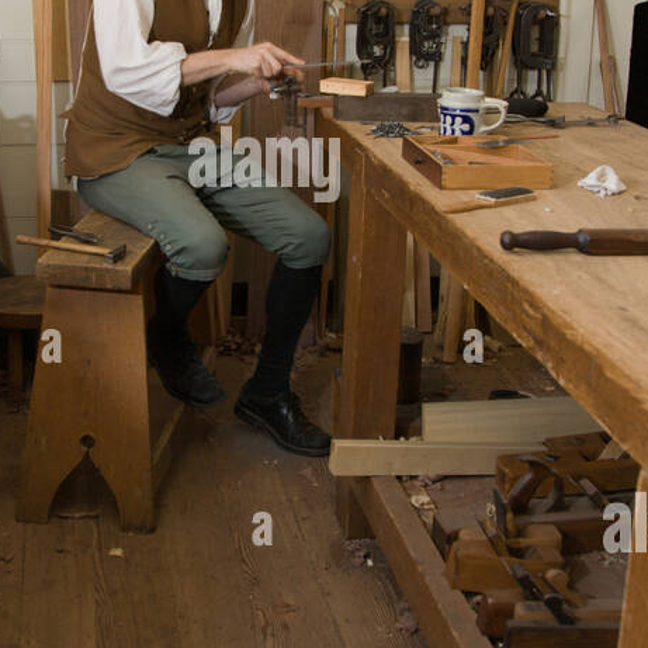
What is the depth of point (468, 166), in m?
2.531
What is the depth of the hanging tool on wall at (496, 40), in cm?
465.6
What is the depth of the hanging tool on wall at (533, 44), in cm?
463.3
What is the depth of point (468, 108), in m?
2.879
